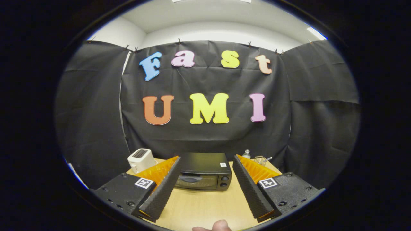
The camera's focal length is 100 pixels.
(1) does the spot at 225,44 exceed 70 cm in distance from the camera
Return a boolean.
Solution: true
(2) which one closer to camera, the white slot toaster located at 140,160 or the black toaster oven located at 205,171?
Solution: the black toaster oven
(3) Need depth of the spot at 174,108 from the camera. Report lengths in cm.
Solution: ~89.5 cm
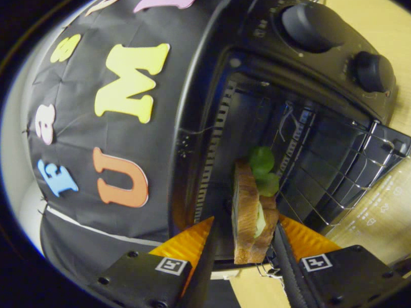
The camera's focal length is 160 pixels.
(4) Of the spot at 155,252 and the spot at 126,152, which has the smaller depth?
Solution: the spot at 155,252
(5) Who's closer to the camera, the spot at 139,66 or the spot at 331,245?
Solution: the spot at 331,245
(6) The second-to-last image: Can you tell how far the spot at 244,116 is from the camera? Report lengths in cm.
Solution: ~92.6 cm
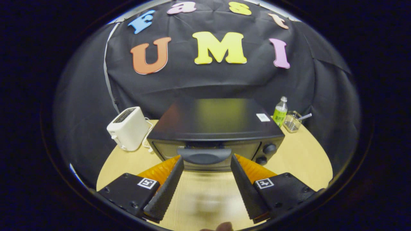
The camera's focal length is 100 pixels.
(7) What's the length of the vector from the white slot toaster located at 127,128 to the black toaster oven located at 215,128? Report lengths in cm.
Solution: ~38.9 cm
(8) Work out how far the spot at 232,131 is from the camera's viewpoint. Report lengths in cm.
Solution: ~20.9 cm
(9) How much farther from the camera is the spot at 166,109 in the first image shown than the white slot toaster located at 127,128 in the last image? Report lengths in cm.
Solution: 54.0 cm
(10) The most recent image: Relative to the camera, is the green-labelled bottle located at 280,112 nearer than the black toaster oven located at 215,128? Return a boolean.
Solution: false
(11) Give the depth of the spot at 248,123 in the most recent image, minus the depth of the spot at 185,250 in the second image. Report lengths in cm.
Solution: 14.8 cm
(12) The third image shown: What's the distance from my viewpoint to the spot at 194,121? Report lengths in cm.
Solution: ~24.9 cm
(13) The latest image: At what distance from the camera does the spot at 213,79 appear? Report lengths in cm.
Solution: ~67.8 cm
